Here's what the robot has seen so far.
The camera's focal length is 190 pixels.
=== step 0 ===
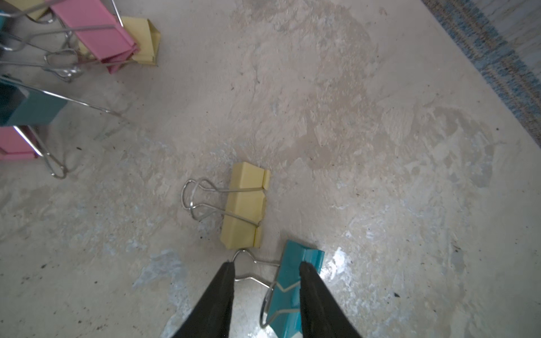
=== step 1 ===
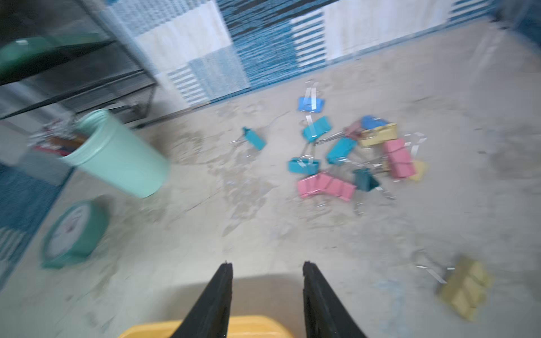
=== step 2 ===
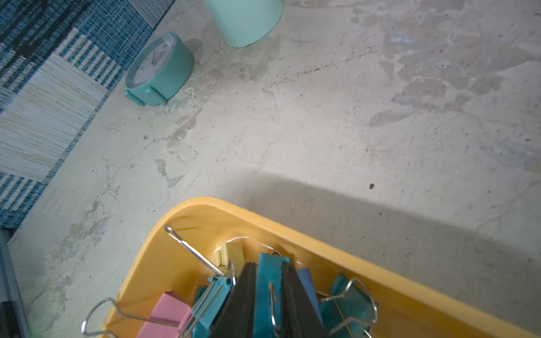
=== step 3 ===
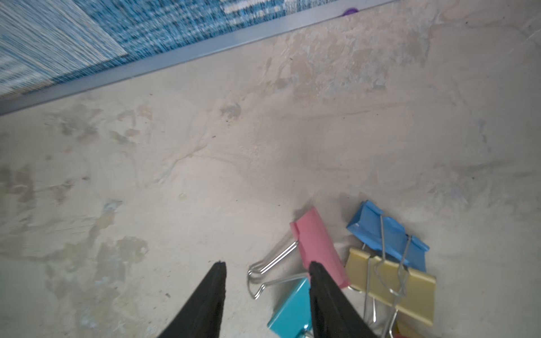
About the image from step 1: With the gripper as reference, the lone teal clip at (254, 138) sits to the left.
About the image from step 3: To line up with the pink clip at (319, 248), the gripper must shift right.
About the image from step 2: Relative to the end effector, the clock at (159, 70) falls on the left.
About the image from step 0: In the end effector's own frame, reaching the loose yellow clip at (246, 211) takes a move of 0.02 m to the left, 0.01 m up and 0.04 m forward.
